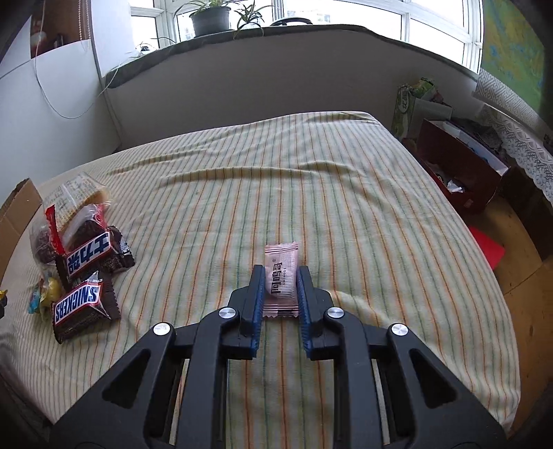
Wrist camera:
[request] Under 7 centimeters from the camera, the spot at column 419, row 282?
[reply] Nope.
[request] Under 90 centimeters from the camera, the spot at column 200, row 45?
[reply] Yep.
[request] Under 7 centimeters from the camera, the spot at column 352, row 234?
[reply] Nope.
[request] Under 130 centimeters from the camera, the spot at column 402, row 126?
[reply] Yep.
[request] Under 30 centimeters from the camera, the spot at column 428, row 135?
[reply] Nope.
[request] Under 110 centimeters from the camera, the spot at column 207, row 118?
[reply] Yep.
